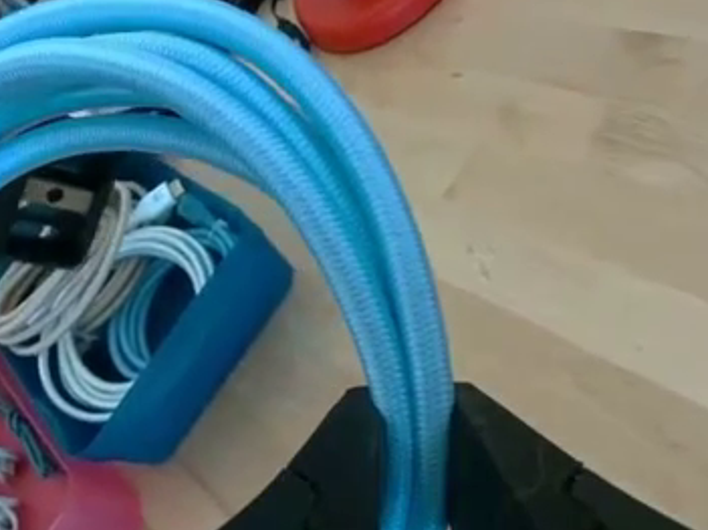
the camera and the surface at (668,69) less than 53 cm apart? Write 1 for yes and 0 for no.
Answer: 1
Estimate the camera's range to the surface at (414,190).
Answer: 42.9 cm
depth from camera for the surface at (307,17)
Answer: 53.6 cm
quick q: the surface at (404,131) under 20 cm from the cam? Write 1 for yes and 0 for no.
Answer: 0
Given the surface at (122,406) and the surface at (51,49), return the one closer to the camera.
Answer: The surface at (51,49)
Tell me the distance from the viewpoint to the surface at (356,258).
Answer: 9.6 cm
